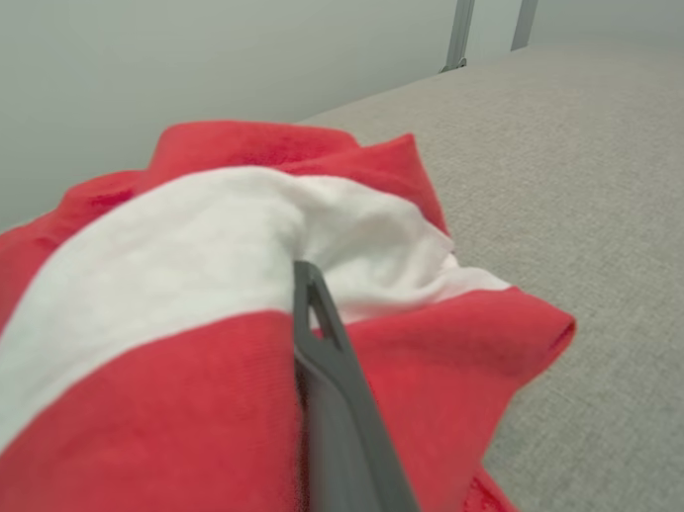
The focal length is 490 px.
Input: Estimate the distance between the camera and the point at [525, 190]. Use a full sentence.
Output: The range from the camera to the point at [525, 190] is 30.8 centimetres.
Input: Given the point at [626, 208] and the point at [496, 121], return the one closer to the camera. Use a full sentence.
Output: Between the point at [626, 208] and the point at [496, 121], the lens is nearest to the point at [626, 208].
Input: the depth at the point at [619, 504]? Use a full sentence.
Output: The point at [619, 504] has a depth from the camera of 15.7 centimetres.
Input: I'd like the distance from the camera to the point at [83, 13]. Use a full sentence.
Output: In camera coordinates, the point at [83, 13] has a depth of 47.5 centimetres.
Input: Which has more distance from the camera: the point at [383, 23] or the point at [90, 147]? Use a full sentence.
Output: As for the point at [90, 147] and the point at [383, 23], the farther away is the point at [383, 23].
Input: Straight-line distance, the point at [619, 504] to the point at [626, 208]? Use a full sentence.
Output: The direct distance between the point at [619, 504] and the point at [626, 208] works out to 19.2 centimetres.
